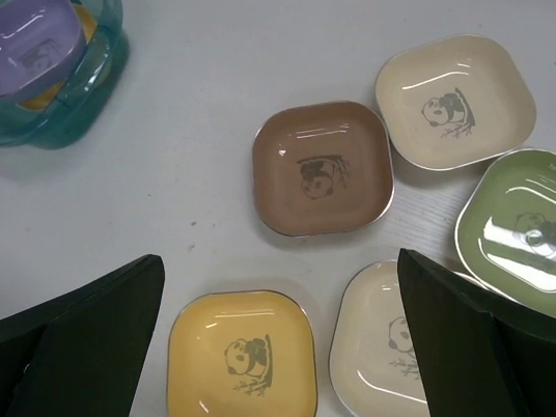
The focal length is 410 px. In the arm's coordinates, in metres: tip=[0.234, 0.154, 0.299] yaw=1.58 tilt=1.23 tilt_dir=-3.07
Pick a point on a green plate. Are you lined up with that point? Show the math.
Green plate: at (539, 233)
Going straight down, the gripper lands at: (340, 321)
Offset right in the picture ≈ 0.195 m
Offset up in the picture ≈ 0.077 m
Picture right, in the arm's axes = (cos(yaw), sin(yaw)) = (cos(1.58), sin(1.58)) = (-0.009, 1.000)
Picture up, in the arm's axes = (-sin(yaw), cos(yaw)) = (-1.000, -0.009)
Move = offset right * picture right + offset up * picture up = 0.195 * (-0.009, 1.000) + 0.077 * (-1.000, -0.009) = (-0.079, 0.194) m
New position = tip + move = (0.234, 0.154) + (-0.079, 0.194) = (0.155, 0.348) m
Length of the move = sqrt((-0.079)^2 + 0.194^2) = 0.209 m
Lined up (within 0.02 m)? 0.209 >= 0.02, so no
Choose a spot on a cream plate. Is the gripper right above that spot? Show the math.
Cream plate: at (454, 99)
Going straight down, the gripper lands at: (340, 321)
Offset right in the picture ≈ 0.136 m
Offset up in the picture ≈ 0.233 m
Picture right, in the arm's axes = (cos(yaw), sin(yaw)) = (cos(1.58), sin(1.58)) = (-0.009, 1.000)
Picture up, in the arm's axes = (-sin(yaw), cos(yaw)) = (-1.000, -0.009)
Move = offset right * picture right + offset up * picture up = 0.136 * (-0.009, 1.000) + 0.233 * (-1.000, -0.009) = (-0.234, 0.134) m
New position = tip + move = (0.234, 0.154) + (-0.234, 0.134) = (0.000, 0.288) m
Length of the move = sqrt((-0.234)^2 + 0.134^2) = 0.270 m
Lined up (within 0.02 m)? 0.270 >= 0.02, so no
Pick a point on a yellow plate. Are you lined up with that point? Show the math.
Yellow plate: at (243, 394)
Going straight down, the gripper lands at: (340, 321)
Offset right in the picture ≈ -0.097 m
Offset up in the picture ≈ -0.066 m
Picture right, in the arm's axes = (cos(yaw), sin(yaw)) = (cos(1.58), sin(1.58)) = (-0.009, 1.000)
Picture up, in the arm's axes = (-sin(yaw), cos(yaw)) = (-1.000, -0.009)
Move = offset right * picture right + offset up * picture up = -0.097 * (-0.009, 1.000) + (-0.066) * (-1.000, -0.009) = (0.067, -0.096) m
New position = tip + move = (0.234, 0.154) + (0.067, -0.096) = (0.301, 0.058) m
Length of the move = sqrt(0.067^2 + (-0.096)^2) = 0.117 m
Lined up (within 0.02 m)? 0.117 >= 0.02, so no
